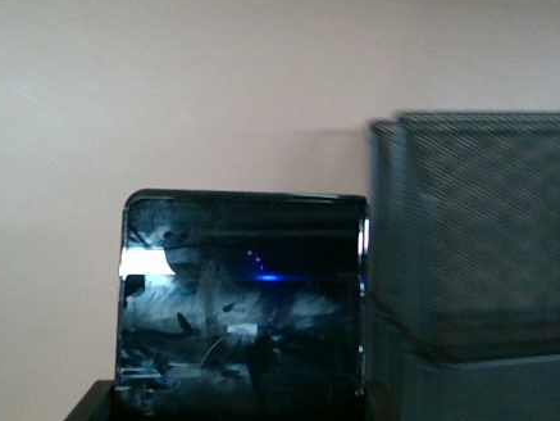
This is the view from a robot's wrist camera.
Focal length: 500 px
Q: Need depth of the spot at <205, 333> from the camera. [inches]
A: I'd say 6.0 inches.
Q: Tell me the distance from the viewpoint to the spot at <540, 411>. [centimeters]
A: Looks like 42.8 centimeters.
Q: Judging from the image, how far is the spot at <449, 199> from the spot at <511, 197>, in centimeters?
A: It's about 5.5 centimeters.
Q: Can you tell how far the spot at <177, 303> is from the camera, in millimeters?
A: The depth is 154 millimeters.
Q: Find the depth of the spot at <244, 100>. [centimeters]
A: That's 38.1 centimeters.
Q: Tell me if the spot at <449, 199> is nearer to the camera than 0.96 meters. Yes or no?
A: Yes
